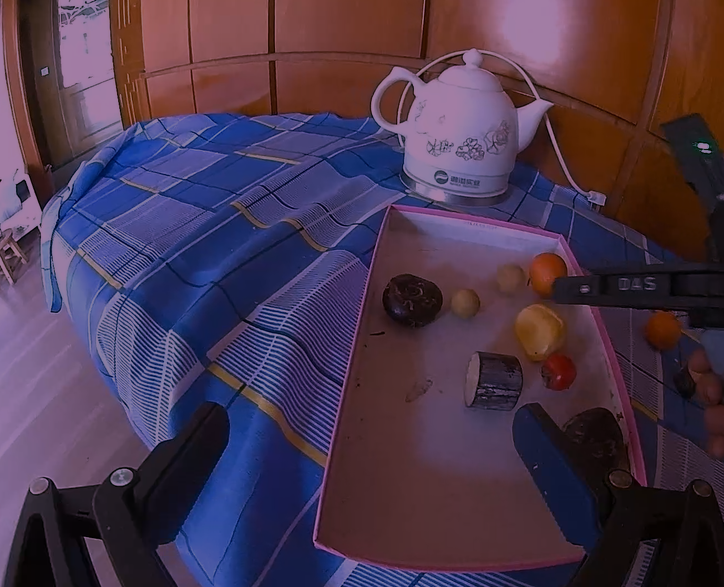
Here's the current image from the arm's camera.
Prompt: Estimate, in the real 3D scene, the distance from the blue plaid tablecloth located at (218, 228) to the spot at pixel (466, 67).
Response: 35.3 centimetres.

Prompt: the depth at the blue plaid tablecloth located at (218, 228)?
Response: 33.3 centimetres.

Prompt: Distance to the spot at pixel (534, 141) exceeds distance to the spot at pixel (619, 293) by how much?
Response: 35.6 centimetres.

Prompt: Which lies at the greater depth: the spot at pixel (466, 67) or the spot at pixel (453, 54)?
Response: The spot at pixel (453, 54).

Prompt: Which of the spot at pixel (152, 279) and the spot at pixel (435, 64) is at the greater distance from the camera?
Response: The spot at pixel (435, 64).

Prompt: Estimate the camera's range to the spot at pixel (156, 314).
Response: 24.9 centimetres.

